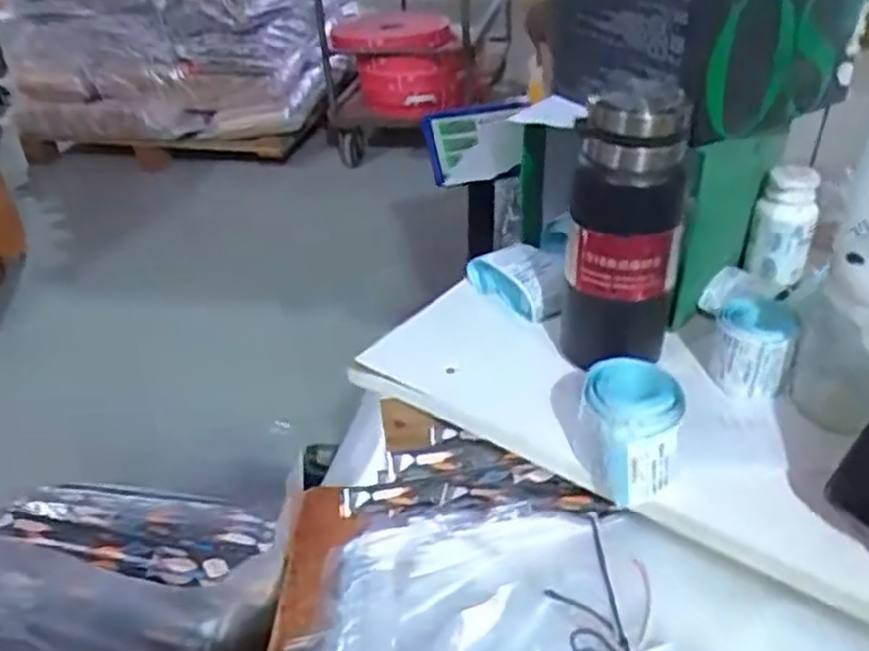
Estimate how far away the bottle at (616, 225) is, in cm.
57.4
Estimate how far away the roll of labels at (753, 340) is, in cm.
57.2
